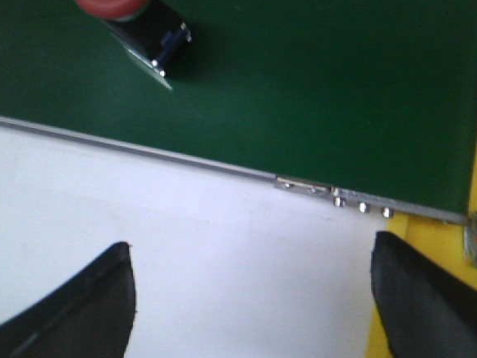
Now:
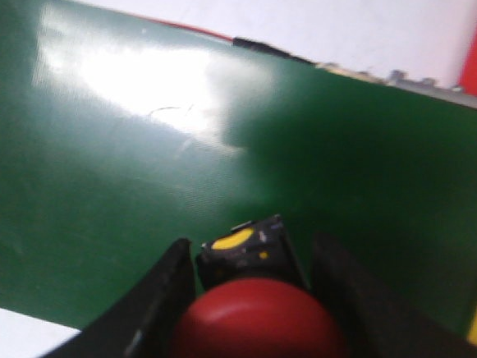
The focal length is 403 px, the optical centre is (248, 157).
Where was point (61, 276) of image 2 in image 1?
[147, 104]
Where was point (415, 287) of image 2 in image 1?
[428, 97]
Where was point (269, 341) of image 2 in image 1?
out of view
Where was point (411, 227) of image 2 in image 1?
[420, 50]
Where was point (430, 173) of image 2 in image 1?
[429, 10]
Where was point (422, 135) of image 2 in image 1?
out of view
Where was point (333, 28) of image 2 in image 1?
out of view
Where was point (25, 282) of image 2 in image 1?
[118, 110]
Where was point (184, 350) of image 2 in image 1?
on the gripper
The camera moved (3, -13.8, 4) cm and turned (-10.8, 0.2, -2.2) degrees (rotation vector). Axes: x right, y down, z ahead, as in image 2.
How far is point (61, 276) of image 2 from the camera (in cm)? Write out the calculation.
Match in image 1: (147, 104)
Lens distortion: small
Without the rotation = (147, 104) rotated by (10.8, -0.2, 2.2) degrees = (145, 20)
Disparity in y = 20 − 276 = -256 px
Pixels from centre = 20 − 157 = -137 px
Depth = (focal length × move down − pixels from centre × move ahead) / disparity = (403 × (-13.8) − (-137) × 4) / (-256) = (-5561.4 − (-548)) / (-256) = -5013.4 / (-256) = 19.6 cm
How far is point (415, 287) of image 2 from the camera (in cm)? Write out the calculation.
Match in image 1: (428, 97)
Lens distortion: small
Without the rotation = (428, 97) rotated by (10.8, -0.2, 2.2) degrees = (438, 24)
Disparity in y = 24 − 287 = -263 px
Pixels from centre = 24 − 157 = -133 px
Depth = (focal length × move down − pixels from centre × move ahead) / disparity = (403 × (-13.8) − (-133) × 4) / (-263) = (-5561.4 − (-532)) / (-263) = -5029.4 / (-263) = 19.1 cm
